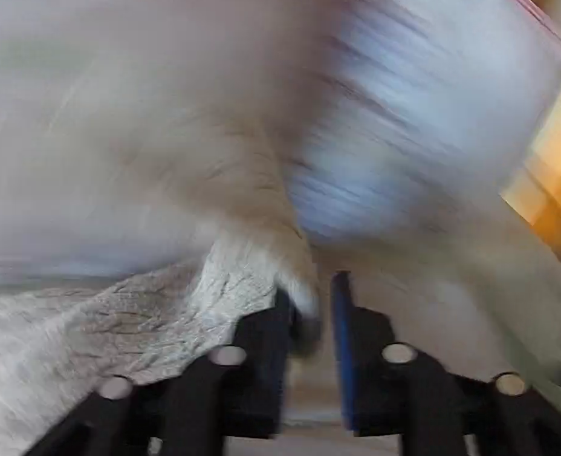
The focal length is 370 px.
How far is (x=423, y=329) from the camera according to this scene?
324 millimetres

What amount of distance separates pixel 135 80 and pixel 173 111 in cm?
3.4

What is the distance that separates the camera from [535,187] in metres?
1.418

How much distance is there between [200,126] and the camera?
0.242 metres

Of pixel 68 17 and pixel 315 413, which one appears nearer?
pixel 68 17

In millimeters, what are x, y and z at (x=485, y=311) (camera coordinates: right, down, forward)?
(229, 98, 369)

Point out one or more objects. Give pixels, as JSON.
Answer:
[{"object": "cream knit", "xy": [131, 331]}]

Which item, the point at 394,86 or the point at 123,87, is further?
the point at 394,86

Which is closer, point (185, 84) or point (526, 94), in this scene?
point (185, 84)

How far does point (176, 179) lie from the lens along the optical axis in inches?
9.61

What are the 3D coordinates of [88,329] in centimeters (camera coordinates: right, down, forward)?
(-13.2, 7.1, 22.6)

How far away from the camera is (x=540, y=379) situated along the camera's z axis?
0.307 metres

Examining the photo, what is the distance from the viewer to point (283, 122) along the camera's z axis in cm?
29.3

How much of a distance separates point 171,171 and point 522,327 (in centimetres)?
40.8

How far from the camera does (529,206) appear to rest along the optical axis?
1468 mm

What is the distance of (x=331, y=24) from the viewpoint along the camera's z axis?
0.270 m

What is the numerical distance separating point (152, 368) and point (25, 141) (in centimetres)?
16.3

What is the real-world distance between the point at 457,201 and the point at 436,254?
2.68 inches
